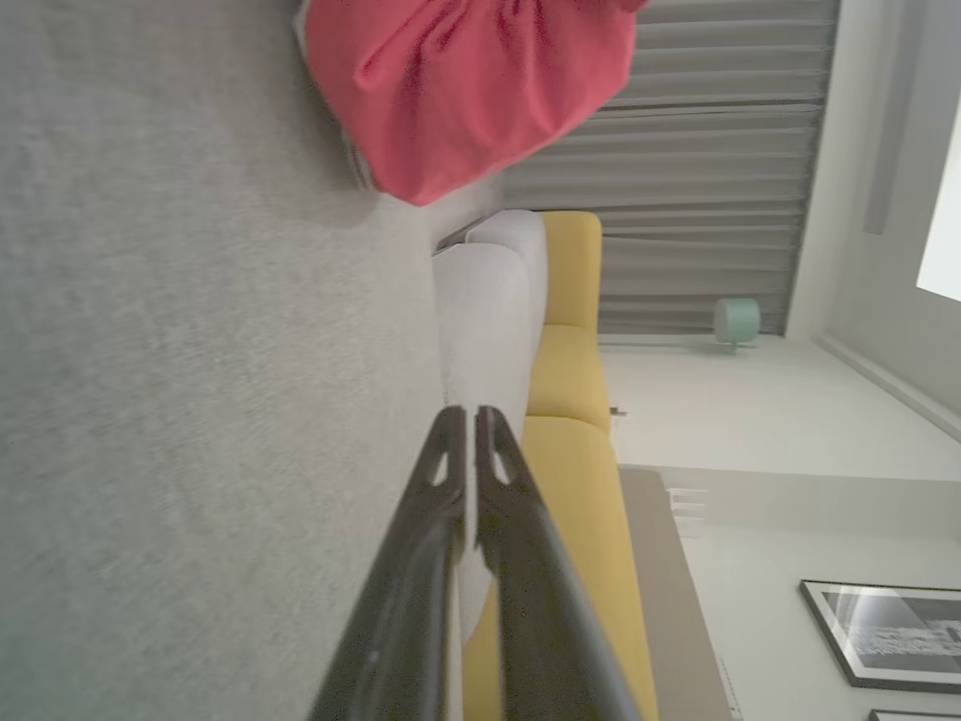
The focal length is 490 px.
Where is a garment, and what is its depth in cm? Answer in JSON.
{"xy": [460, 81], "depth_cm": 16.7}
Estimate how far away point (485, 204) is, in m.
2.678
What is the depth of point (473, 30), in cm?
16.2
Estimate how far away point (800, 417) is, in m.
2.386
